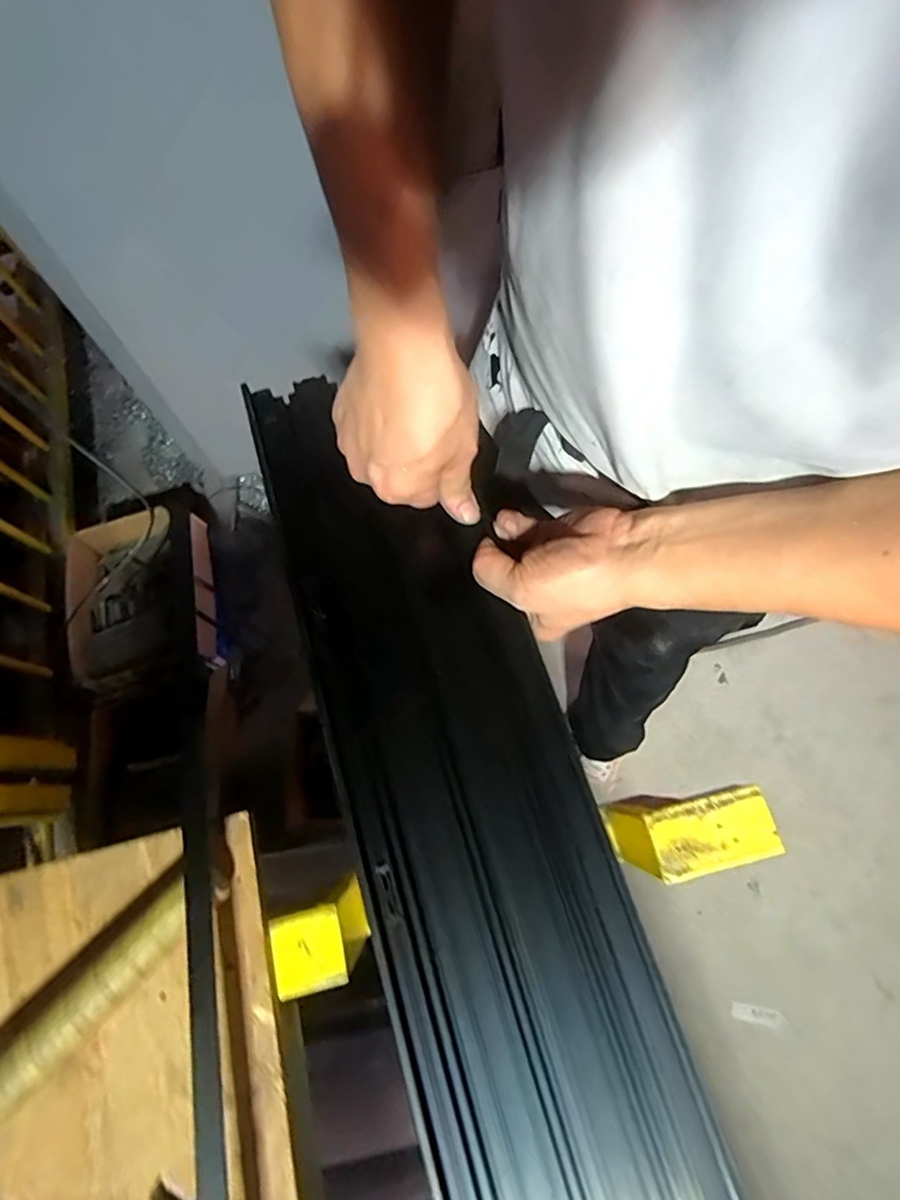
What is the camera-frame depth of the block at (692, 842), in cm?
39.4
